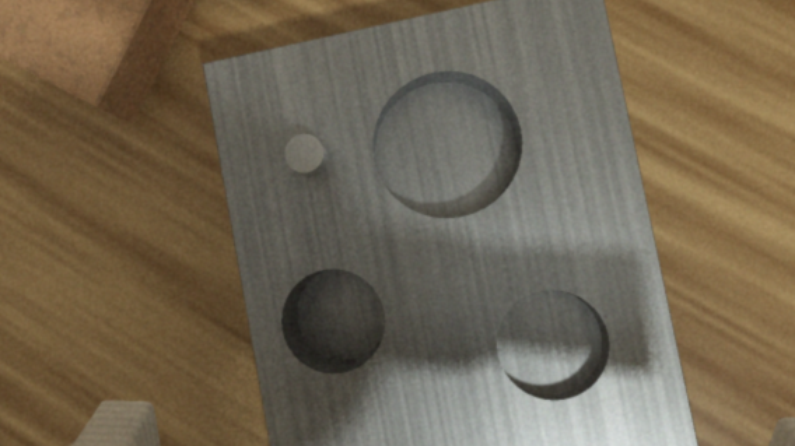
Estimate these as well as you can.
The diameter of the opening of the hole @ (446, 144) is 30 millimetres.
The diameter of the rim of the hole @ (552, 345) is 22 millimetres.
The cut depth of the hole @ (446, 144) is 8 millimetres.
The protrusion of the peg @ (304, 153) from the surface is 7 millimetres.
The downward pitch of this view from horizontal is 86 deg.
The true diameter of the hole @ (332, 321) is 22 millimetres.
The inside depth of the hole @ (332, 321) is 16 millimetres.
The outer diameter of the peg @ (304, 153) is 8 millimetres.
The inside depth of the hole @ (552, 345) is 4 millimetres.
